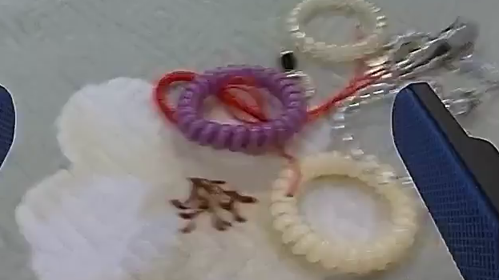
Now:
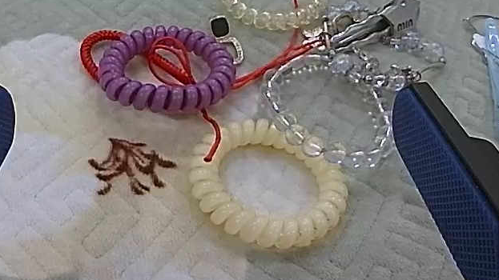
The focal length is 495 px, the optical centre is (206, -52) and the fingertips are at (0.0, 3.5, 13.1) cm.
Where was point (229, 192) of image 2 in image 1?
[308, 223]
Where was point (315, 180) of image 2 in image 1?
[387, 205]
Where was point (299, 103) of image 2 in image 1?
[368, 132]
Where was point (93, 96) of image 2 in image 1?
[169, 137]
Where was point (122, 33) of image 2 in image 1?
[195, 73]
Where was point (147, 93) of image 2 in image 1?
[226, 133]
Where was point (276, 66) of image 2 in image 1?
[345, 97]
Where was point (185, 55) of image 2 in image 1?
[257, 92]
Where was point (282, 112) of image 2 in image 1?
[353, 142]
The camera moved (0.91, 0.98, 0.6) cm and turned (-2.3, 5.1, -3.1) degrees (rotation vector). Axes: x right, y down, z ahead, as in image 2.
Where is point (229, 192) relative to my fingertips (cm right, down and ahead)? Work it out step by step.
In image 1: (308, 223)
Lens distortion: too large to triangulate
Depth by eye ≈ 15.6 cm
Right of the camera ≈ 0.8 cm
Down from the camera ≈ 8.4 cm
From the fingertips = (right, down, depth) - fingertips = (0.8, 8.4, 15.6) - (0.0, 3.5, 13.1) = (0.8, 4.9, 2.5) cm
Would closing now pinch that exact spot? no
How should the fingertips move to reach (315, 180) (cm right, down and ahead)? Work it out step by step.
In image 1: (387, 205)
Lens distortion: too large to triangulate
Depth by eye ≈ 16.1 cm
Right of the camera ≈ 3.9 cm
Down from the camera ≈ 8.3 cm
From the fingertips = (right, down, depth) - fingertips = (3.9, 8.3, 16.1) - (0.0, 3.5, 13.1) = (3.9, 4.8, 3.0) cm
Would closing now pinch that exact spot? no
